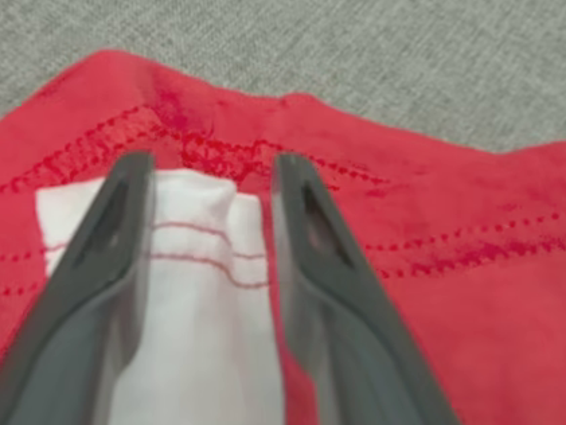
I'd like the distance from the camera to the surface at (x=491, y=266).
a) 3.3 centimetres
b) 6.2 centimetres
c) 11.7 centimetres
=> c
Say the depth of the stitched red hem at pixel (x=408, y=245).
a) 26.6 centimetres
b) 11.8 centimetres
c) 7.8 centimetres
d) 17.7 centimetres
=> b
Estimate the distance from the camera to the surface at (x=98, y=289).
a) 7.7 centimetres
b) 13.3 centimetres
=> a
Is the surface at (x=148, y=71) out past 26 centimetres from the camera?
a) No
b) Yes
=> a
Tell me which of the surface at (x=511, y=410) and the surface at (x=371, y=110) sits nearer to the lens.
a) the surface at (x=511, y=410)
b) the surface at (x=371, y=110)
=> a
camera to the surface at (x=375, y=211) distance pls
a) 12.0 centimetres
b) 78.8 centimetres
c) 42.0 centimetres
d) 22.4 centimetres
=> a
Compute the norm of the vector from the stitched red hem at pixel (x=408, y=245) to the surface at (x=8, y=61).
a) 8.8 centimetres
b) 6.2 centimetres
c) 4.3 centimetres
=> a
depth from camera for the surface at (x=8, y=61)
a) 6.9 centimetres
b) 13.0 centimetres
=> b
